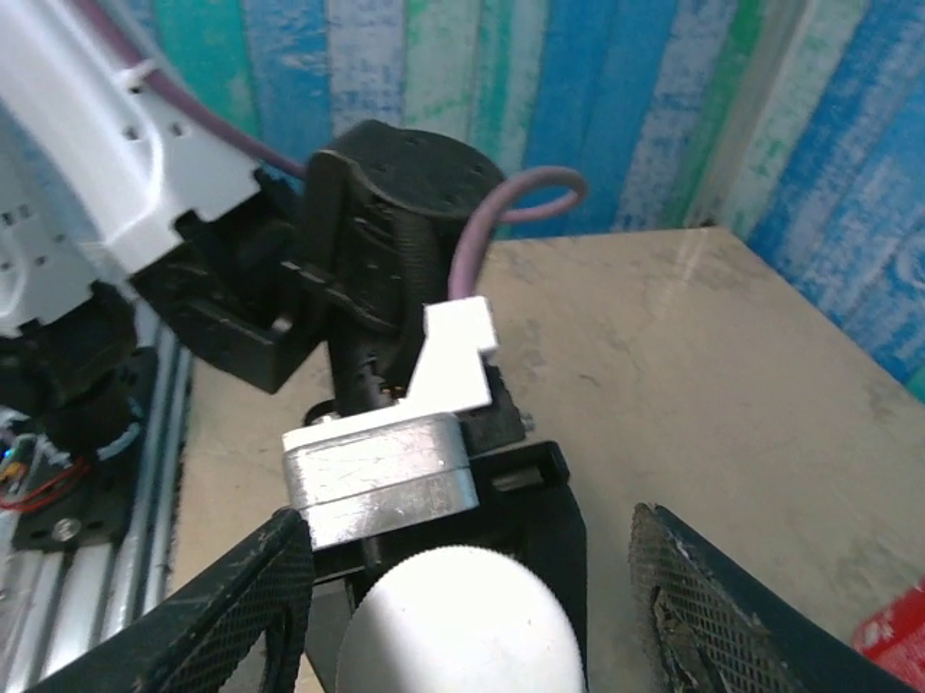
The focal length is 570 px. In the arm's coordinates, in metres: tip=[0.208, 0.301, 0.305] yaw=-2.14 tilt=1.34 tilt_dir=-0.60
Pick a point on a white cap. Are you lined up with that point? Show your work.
White cap: at (463, 622)
Going straight down, the gripper lands at: (469, 544)
Error right in the picture: about -0.001 m
Error up in the picture: about -0.013 m
Picture right, in the arm's axes = (cos(yaw), sin(yaw)) = (cos(-2.14), sin(-2.14)) = (-0.539, -0.842)
Picture up, in the arm's axes = (-sin(yaw), cos(yaw)) = (0.842, -0.539)
Move = error right * picture right + error up * picture up = -0.001 * (-0.539, -0.842) + (-0.013) * (0.842, -0.539) = (-0.010, 0.008) m
Goal = tip + move = (0.208, 0.301) + (-0.010, 0.008) = (0.198, 0.309) m
Distance to move = sqrt((-0.010)^2 + 0.008^2) = 0.013 m
Lined up (within 0.02 m)? 0.013 < 0.02, so yes
